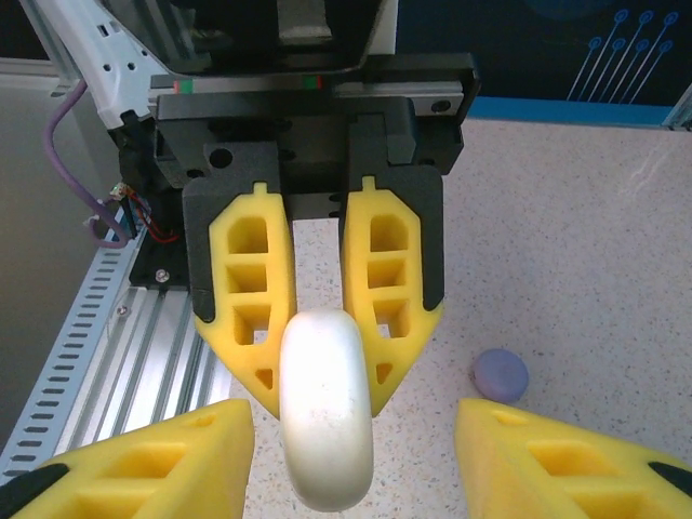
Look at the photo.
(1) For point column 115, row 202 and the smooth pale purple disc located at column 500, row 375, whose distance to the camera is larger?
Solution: I think point column 115, row 202.
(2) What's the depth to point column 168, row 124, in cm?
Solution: That's 11.6 centimeters.
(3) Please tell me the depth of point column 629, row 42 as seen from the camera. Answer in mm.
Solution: Roughly 644 millimeters from the viewpoint.
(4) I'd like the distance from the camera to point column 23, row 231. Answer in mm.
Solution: 475 millimeters, roughly.
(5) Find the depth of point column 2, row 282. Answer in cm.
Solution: Roughly 43.3 centimeters from the viewpoint.
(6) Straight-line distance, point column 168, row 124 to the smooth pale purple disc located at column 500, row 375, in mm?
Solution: They're about 351 millimeters apart.
